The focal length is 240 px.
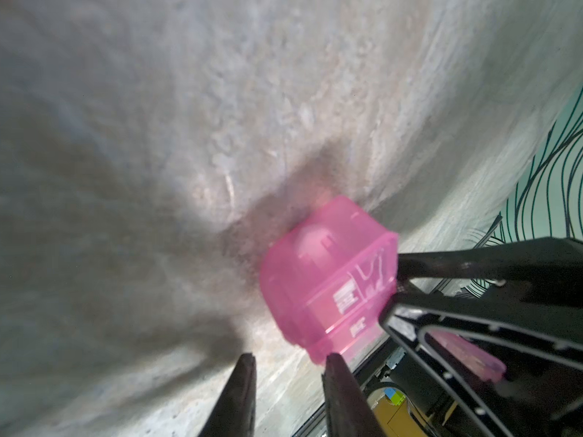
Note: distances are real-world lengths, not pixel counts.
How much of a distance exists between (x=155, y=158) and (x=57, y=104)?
0.015 metres

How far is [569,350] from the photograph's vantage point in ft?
0.260

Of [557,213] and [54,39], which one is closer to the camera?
[54,39]

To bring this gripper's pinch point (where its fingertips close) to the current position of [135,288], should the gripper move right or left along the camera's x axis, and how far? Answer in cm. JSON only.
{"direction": "left", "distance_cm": 3.5}

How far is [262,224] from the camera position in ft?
0.238

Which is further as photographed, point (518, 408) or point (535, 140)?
point (535, 140)

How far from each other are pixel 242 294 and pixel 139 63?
0.211ft

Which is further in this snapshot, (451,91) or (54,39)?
(451,91)

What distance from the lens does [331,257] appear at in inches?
2.97

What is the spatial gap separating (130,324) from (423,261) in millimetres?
115

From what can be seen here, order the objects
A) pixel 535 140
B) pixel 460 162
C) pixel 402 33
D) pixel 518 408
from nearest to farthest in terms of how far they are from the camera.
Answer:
pixel 402 33 < pixel 518 408 < pixel 460 162 < pixel 535 140

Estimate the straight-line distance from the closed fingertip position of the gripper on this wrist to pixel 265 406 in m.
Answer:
0.079

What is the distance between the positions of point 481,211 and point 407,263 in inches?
9.31

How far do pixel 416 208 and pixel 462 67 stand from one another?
68mm

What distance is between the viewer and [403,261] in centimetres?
11.7

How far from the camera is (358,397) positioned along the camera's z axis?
0.071 metres

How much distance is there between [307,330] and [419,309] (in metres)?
0.048

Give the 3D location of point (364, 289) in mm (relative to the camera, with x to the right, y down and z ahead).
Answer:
(25, 23, 84)

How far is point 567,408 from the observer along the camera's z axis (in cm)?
8.4

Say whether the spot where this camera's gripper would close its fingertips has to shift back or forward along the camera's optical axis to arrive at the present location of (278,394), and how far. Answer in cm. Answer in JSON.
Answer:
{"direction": "forward", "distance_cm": 5.9}

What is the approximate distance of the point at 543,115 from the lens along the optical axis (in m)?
0.245

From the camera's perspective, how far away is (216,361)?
0.092 meters

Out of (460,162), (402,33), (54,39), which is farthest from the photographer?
(460,162)

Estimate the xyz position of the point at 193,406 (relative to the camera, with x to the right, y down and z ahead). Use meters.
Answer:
(-0.040, 0.071, 0.097)

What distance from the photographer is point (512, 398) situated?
0.101 m

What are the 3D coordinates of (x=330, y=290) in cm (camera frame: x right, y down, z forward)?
(1.2, 2.1, 7.4)

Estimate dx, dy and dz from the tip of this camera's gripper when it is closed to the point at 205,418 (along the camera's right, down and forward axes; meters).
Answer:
(-0.038, 0.033, 0.015)
